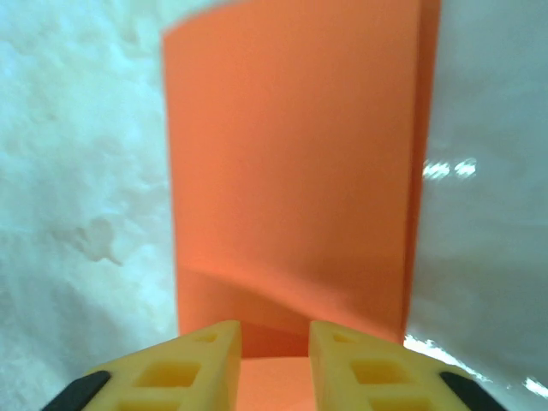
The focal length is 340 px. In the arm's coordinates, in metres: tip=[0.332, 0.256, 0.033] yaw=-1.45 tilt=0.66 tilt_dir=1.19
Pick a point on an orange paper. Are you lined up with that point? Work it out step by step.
Orange paper: at (291, 171)
Going straight down, the gripper lands at: (317, 303)
Error right in the image ≈ -0.010 m
Error up in the image ≈ 0.044 m
Image right, in the arm's axes = (cos(yaw), sin(yaw)) = (cos(-1.45), sin(-1.45)) = (0.121, -0.993)
Image up, in the arm's axes = (-sin(yaw), cos(yaw)) = (0.993, 0.121)
Move = error right × image right + error up × image up = -0.010 × (0.121, -0.993) + 0.044 × (0.993, 0.121) = (0.042, 0.015) m
New position = tip + move = (0.332, 0.256) + (0.042, 0.015) = (0.374, 0.271) m
Length of the move = √(0.042² + 0.015²) = 0.045 m
Lined up (within 0.02 m)? 0.045 ≥ 0.02, so no
